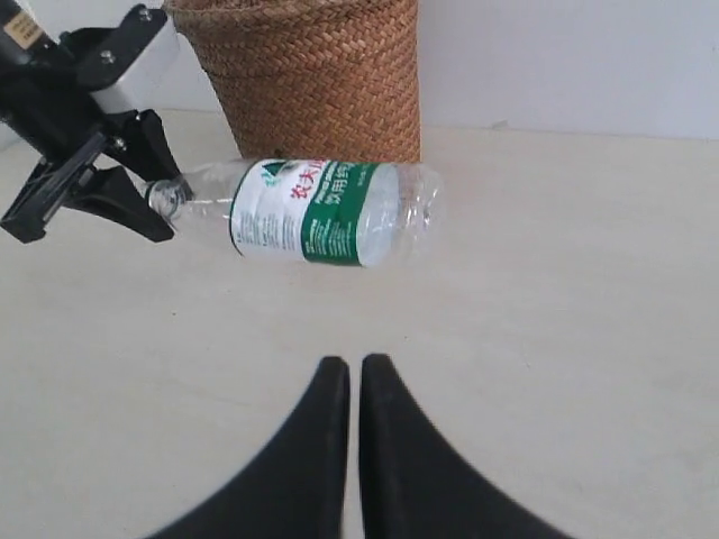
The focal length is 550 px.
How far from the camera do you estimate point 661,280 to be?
1.515ft

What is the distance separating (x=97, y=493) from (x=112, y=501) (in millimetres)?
16

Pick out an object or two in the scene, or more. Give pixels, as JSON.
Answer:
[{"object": "bottle", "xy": [320, 211]}]

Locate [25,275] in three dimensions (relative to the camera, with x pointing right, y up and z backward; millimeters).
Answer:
(-383, -33, -644)

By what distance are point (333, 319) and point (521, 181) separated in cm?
26.9

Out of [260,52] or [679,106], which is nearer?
[260,52]

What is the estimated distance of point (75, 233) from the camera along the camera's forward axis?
2.293 ft

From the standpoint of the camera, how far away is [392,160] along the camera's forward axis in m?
0.565

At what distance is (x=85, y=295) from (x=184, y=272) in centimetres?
10.6

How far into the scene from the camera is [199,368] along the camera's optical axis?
47.9 centimetres

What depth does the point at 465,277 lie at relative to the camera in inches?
19.94

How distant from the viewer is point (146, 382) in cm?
47.9

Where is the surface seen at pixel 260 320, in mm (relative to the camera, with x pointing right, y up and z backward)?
(-90, -68, -514)

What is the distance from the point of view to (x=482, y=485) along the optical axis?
7.3 cm

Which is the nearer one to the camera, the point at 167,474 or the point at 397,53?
the point at 167,474

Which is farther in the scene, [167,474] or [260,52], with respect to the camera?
[260,52]

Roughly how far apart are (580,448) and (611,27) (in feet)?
1.393

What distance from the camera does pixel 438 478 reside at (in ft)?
0.239
